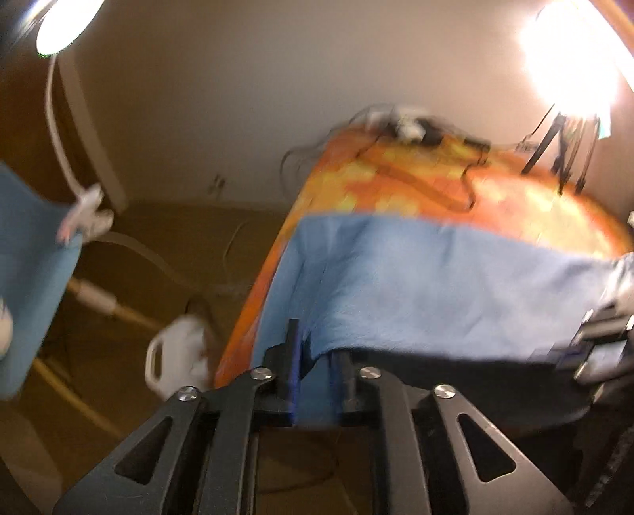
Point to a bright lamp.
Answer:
(570, 58)

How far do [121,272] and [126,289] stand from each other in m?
0.106

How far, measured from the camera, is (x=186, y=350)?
322 mm

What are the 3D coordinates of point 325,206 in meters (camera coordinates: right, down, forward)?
(0.011, -0.086, 0.349)

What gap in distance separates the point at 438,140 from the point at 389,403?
0.537 meters

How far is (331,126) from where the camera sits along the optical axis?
58.5 cm

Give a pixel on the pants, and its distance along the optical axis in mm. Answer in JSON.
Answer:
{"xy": [436, 285], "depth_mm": 222}

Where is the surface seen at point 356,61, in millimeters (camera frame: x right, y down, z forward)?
(91, -485, 434)

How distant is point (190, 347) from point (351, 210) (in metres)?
0.316

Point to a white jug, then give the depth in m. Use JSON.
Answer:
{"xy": [175, 364], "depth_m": 0.299}

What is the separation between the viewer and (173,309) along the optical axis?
634 millimetres

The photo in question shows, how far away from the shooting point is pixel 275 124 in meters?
0.612

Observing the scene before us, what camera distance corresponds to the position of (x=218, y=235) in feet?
2.650

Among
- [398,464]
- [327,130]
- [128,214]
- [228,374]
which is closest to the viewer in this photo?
[398,464]

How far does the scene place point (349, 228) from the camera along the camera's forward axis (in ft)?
0.936

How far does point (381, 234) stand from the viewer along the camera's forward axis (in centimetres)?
26.3

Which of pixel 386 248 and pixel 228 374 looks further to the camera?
pixel 386 248

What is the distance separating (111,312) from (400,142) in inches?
27.98

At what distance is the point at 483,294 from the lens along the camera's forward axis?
19.6cm

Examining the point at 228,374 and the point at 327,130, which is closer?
the point at 228,374
